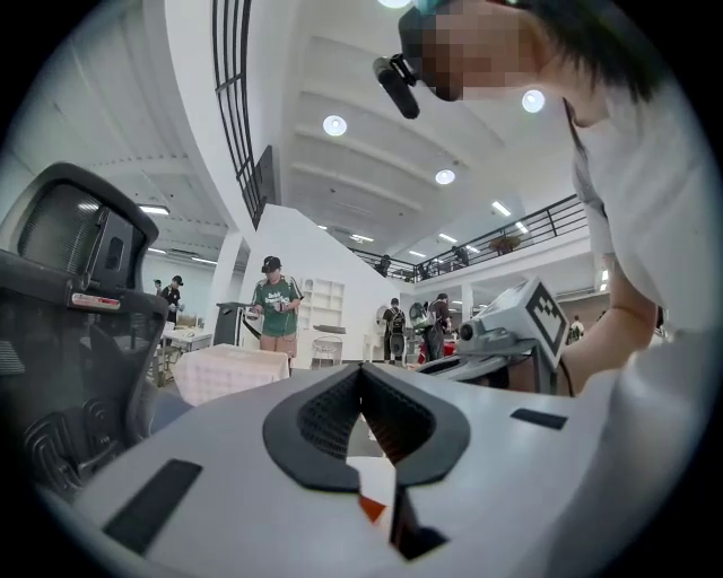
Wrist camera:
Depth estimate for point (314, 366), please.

10.3 ft

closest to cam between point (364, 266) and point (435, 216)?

point (364, 266)

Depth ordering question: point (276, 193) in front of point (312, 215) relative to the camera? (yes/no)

yes

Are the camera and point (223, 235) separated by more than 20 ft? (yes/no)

no

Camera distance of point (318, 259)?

12.5 ft

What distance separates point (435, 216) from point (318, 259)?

14.2 ft

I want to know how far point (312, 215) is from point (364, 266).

11.1 ft

